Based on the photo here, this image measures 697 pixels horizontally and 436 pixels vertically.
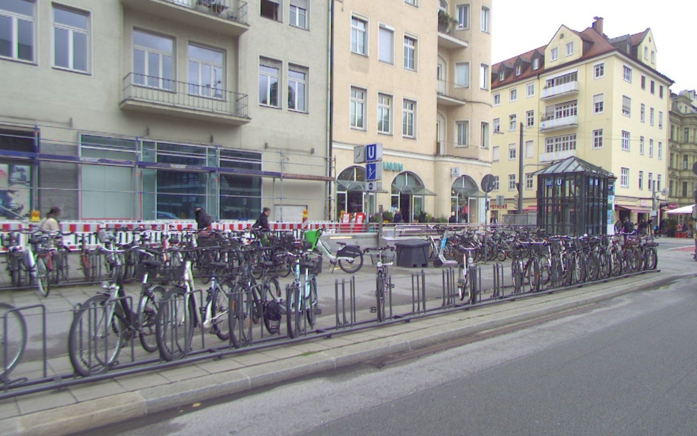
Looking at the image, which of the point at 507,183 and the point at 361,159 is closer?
the point at 361,159

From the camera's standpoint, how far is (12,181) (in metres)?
16.2

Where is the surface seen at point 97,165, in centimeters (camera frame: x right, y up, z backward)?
(-964, 194, -1844)

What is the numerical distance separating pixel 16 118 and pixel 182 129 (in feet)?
18.1

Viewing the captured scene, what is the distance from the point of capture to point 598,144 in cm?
4756

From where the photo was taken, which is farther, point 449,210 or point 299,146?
point 449,210

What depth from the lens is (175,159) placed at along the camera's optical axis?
19.3 metres

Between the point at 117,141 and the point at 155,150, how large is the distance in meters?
1.39

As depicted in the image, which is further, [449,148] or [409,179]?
[449,148]

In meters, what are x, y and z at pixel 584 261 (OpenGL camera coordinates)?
(5.28, -0.94, -10.39)

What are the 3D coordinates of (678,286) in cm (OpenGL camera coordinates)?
(771, -153, -1077)

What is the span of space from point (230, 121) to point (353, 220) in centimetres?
689

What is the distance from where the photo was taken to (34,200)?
16007 mm

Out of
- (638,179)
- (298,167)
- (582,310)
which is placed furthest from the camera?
(638,179)

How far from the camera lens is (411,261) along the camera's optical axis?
45.6 feet

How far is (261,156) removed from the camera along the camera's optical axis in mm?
21751

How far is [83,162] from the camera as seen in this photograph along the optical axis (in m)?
17.0

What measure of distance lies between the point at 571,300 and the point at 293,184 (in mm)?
16453

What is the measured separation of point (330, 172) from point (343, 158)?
1225 mm

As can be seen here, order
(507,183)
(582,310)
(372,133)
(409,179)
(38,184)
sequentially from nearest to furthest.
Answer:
(582,310) → (38,184) → (372,133) → (409,179) → (507,183)

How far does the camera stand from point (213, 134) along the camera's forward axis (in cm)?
2049

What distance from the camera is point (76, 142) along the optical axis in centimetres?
1714

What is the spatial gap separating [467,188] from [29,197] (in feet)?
75.5
